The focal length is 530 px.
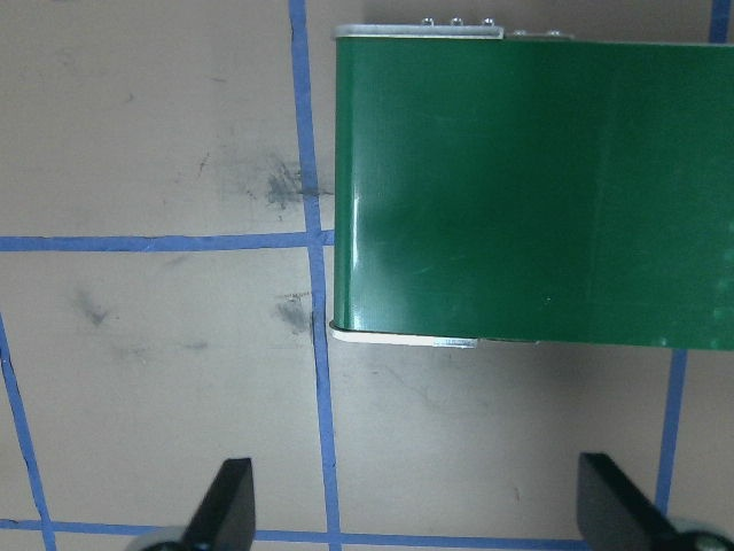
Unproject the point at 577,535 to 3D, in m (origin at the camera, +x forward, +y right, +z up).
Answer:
(0.396, 0.154, -0.195)

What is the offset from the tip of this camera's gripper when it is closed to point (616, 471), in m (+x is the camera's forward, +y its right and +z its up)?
(-0.028, 0.049, 0.009)

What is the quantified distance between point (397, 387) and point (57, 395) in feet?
0.853

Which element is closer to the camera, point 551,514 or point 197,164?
point 197,164

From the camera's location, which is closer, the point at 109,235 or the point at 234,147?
the point at 234,147

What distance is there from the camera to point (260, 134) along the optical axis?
341mm

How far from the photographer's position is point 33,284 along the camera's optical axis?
0.383 meters

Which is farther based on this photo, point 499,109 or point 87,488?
point 87,488

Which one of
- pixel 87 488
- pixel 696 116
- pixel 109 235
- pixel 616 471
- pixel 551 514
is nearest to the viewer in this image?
pixel 616 471

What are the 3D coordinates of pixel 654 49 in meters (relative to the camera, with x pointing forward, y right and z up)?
(0.247, 0.132, 0.105)

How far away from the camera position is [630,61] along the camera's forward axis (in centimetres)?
24.9

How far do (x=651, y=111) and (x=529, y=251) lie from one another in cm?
8.8

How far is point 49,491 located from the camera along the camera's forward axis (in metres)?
0.429

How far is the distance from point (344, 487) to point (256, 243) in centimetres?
19.6

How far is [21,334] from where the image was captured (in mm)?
394

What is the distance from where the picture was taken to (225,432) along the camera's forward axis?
1.312 feet

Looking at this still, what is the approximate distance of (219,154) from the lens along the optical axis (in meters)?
0.346

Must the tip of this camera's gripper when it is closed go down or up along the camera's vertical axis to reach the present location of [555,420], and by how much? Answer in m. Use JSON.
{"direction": "down", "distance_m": 0.044}

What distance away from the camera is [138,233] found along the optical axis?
0.365 meters

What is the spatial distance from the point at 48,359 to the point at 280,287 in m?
0.191

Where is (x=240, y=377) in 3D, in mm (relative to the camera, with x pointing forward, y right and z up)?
(387, -96, -75)

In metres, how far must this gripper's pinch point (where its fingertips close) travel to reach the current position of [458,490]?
0.261

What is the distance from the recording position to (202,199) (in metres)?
0.355

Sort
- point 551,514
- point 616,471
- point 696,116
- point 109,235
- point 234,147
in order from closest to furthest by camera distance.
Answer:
point 616,471 → point 696,116 → point 234,147 → point 109,235 → point 551,514

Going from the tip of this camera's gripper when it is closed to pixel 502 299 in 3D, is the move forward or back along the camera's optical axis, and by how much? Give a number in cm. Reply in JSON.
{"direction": "forward", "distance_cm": 12.1}

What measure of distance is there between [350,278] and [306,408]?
0.144 metres

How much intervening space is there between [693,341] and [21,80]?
0.435m
